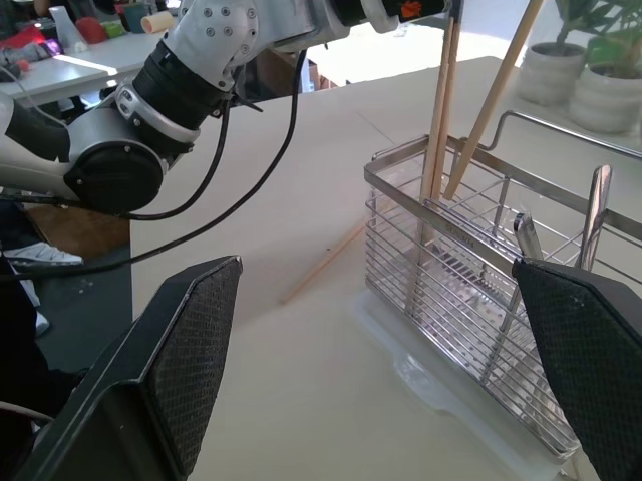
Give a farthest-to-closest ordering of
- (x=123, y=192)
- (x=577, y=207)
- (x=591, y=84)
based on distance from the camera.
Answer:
(x=591, y=84) → (x=123, y=192) → (x=577, y=207)

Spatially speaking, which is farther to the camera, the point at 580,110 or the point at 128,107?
the point at 580,110

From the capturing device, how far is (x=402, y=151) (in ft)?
0.977

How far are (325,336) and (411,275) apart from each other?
0.303ft

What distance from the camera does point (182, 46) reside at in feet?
0.871

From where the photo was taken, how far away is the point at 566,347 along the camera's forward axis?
0.078 metres

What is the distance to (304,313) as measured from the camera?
1.200 feet

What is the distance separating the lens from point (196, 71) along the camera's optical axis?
27.2 centimetres

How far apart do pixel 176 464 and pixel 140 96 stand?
280 millimetres

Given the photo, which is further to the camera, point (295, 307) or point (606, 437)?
point (295, 307)

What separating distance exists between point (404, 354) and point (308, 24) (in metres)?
0.258

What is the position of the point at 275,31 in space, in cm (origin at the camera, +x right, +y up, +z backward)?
(-2.7, 14.0, -26.2)

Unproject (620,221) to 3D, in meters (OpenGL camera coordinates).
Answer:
(0.162, 0.010, -0.209)

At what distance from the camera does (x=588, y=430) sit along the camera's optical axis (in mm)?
72

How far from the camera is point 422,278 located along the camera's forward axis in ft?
1.035

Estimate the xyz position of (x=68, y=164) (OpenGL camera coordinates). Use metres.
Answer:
(-0.174, 0.053, -0.275)

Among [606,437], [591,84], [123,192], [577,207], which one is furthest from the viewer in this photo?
[591,84]

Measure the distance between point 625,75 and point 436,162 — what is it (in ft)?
1.651

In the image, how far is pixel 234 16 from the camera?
253 mm

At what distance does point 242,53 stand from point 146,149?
0.097 m

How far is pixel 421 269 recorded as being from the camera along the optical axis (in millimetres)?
304

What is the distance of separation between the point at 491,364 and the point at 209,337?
266mm

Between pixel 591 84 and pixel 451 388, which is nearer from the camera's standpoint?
pixel 451 388
